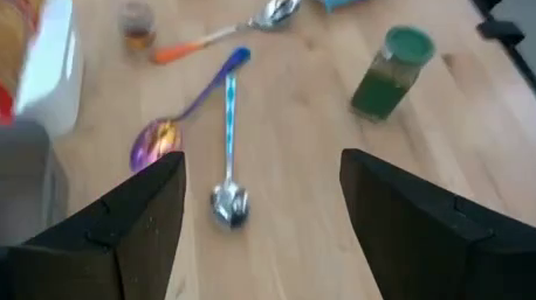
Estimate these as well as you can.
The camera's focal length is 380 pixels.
**My fingers vs the iridescent spoon at (158, 139): how far apart, left to right (centimetres)? Round it.**
8 centimetres left

**My fingers vs the orange-handled spoon at (273, 18): how far apart, left to right (centimetres)? Round it.**
5 centimetres right

**My fingers vs the small spice jar at (405, 53): how far apart, left to right (centimetres)? Round it.**
15 centimetres right

**What is the depth gap between the gripper fingertips and the orange-handled spoon at (273, 18), along the approach direction only (centimetres)? Round it.**
39 centimetres

